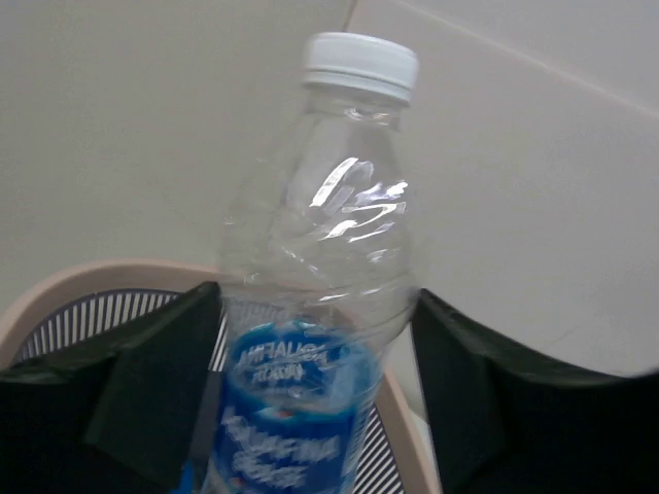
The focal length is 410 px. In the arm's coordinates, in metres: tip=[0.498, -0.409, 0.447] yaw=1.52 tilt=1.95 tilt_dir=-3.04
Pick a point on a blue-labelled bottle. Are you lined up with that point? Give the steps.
Blue-labelled bottle: at (319, 287)
Where the gripper would land if it went straight down: (313, 295)
Error right in the image ≈ -0.004 m
Error up in the image ≈ -0.022 m
Image right, in the arm's axes = (cos(yaw), sin(yaw)) = (cos(1.52), sin(1.52)) = (0.051, 0.999)
Image up, in the arm's axes = (-sin(yaw), cos(yaw)) = (-0.999, 0.051)
Move = error right * image right + error up * image up = -0.004 * (0.051, 0.999) + (-0.022) * (-0.999, 0.051) = (0.022, -0.005) m
Target = tip + move = (0.498, -0.409) + (0.022, -0.005) = (0.520, -0.414) m
Distance to move = sqrt(0.022^2 + (-0.005)^2) = 0.023 m
Lined up (within 0.02 m)? 0.023 >= 0.02, so no
